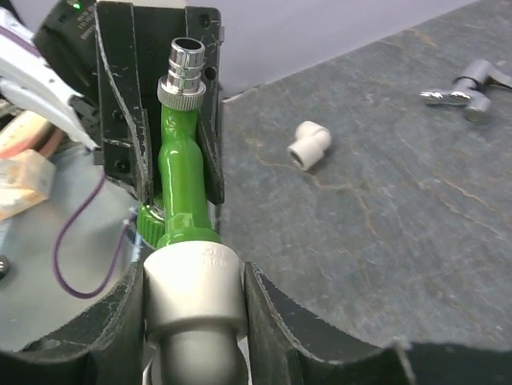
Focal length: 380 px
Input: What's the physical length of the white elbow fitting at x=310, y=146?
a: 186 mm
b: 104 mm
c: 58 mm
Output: c
